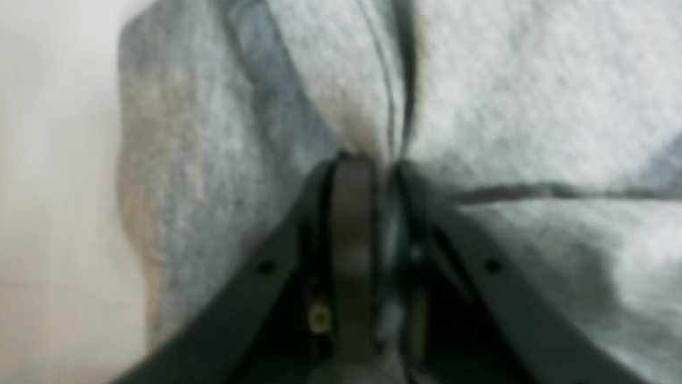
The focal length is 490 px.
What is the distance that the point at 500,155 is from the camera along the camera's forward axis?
11.8 centimetres

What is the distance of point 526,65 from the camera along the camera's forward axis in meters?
0.117

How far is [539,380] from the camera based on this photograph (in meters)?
0.058

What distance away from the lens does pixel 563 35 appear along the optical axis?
118 millimetres

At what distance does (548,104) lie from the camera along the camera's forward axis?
117 mm

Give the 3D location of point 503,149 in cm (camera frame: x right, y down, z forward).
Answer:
(4.0, -1.0, 11.7)

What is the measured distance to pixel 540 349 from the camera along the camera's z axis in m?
0.063

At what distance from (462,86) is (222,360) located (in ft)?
0.276

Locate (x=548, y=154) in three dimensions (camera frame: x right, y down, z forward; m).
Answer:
(0.052, -0.009, 0.117)

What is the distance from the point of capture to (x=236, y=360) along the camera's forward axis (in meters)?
0.065

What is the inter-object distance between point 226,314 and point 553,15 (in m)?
0.103

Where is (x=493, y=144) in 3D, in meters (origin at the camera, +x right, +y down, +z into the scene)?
(0.038, -0.012, 0.117)

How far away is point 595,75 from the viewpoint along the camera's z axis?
117mm

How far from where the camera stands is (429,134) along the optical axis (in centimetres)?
11.7
